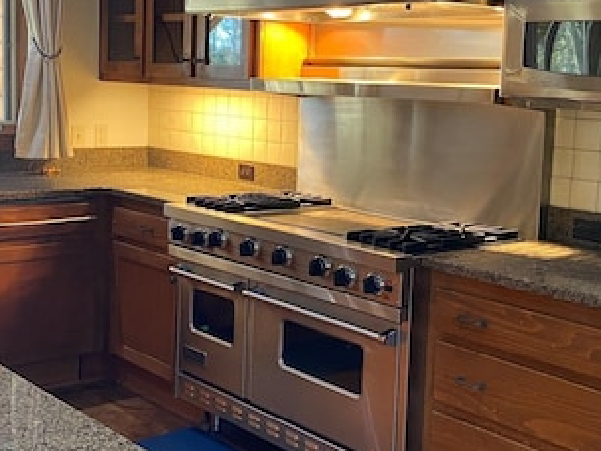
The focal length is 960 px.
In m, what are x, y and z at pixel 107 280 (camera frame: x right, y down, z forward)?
(-0.88, 0.25, 4.34)

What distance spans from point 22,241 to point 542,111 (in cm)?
219

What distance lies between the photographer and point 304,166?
13.4 feet

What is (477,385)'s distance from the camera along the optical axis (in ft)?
9.28

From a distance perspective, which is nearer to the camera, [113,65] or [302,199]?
[302,199]

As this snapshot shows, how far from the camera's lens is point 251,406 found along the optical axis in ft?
11.7

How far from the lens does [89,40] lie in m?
4.76

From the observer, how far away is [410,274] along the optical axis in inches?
116

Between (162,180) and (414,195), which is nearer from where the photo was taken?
(414,195)

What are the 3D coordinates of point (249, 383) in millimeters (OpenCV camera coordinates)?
(-190, 576, 3555)

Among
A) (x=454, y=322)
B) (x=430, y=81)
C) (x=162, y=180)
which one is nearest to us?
(x=454, y=322)

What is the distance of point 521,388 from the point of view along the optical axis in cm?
272

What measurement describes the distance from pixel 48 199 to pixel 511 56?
83.6 inches

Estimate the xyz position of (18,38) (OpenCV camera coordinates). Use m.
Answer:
(-1.36, -0.90, 4.54)

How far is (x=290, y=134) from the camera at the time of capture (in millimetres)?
4254

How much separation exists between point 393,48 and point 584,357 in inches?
63.8

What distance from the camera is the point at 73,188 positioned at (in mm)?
4189

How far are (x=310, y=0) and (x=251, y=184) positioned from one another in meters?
1.38

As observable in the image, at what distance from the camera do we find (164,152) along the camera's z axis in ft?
16.2

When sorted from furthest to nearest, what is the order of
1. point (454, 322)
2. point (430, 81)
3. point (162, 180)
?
point (162, 180) > point (430, 81) > point (454, 322)

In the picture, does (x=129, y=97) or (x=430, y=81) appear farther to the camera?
(x=129, y=97)

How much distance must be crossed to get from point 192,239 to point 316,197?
22.7 inches

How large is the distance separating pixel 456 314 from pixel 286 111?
166 centimetres
